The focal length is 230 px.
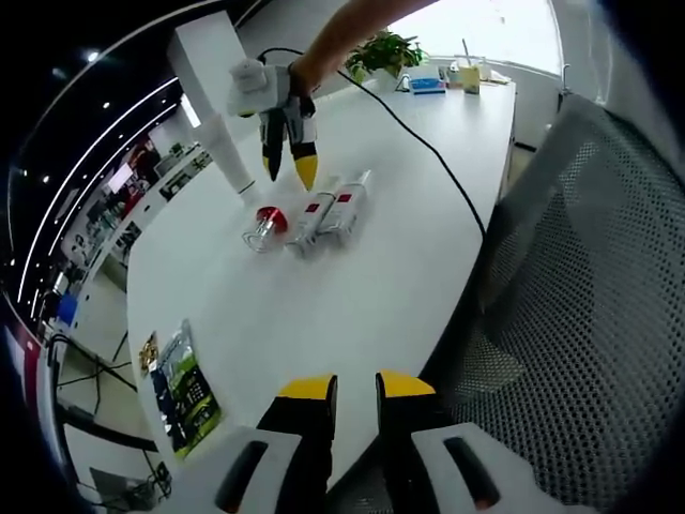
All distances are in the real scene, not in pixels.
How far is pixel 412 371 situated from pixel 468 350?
0.151ft

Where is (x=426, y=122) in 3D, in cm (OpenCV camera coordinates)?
(17.1, -34.4, 42.5)

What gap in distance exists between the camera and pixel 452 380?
14.0 centimetres

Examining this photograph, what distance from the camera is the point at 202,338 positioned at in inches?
8.75

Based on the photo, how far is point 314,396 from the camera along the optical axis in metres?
0.087

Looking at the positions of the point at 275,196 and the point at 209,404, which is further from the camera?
the point at 275,196

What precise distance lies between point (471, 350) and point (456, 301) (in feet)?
0.143

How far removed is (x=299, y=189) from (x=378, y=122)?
0.313m

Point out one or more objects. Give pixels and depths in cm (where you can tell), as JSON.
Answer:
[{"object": "wine glass", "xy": [267, 223]}, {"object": "plant", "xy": [385, 51]}, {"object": "black cable", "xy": [427, 145]}, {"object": "tubes", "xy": [334, 209], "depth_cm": 24.6}, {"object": "grey mesh chair", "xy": [578, 300]}]

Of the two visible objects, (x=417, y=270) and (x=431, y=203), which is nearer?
(x=417, y=270)

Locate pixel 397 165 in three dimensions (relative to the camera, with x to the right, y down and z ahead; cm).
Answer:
(7.0, -16.4, 32.2)

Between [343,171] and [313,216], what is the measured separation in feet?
0.490

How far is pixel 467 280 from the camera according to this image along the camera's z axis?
18.0 cm

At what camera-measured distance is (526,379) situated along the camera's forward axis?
100 millimetres

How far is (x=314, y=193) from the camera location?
33.3 cm

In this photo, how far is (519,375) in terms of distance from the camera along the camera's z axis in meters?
0.107

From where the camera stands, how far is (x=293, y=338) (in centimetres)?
19.3

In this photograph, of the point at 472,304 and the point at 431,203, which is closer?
the point at 472,304
